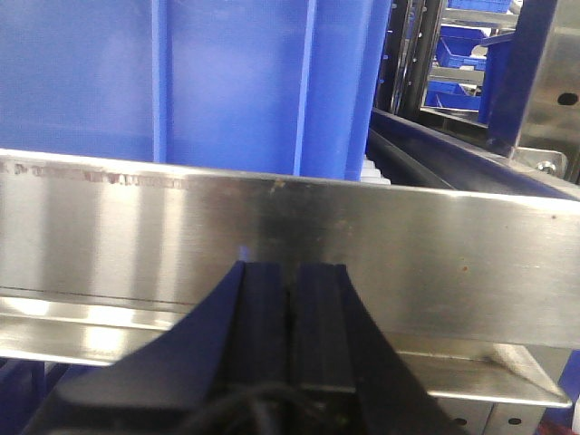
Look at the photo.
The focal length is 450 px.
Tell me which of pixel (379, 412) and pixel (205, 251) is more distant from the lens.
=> pixel (205, 251)
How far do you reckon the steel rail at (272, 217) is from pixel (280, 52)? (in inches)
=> 3.0
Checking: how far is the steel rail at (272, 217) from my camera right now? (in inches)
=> 7.6
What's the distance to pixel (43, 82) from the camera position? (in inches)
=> 8.2
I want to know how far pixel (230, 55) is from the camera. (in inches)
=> 7.9
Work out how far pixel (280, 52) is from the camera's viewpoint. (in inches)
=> 8.0
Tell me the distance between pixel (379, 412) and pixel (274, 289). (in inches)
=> 1.7
